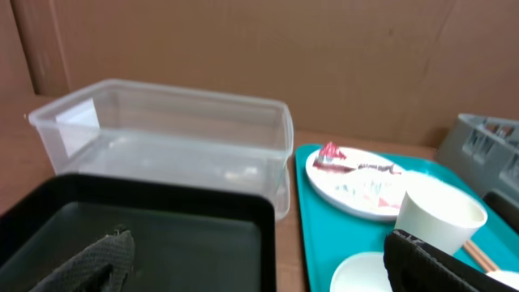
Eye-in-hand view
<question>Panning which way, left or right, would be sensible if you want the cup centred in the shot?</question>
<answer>right</answer>
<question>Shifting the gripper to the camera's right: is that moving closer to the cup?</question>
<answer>yes</answer>
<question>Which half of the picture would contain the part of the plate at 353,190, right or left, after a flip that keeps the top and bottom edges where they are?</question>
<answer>left</answer>
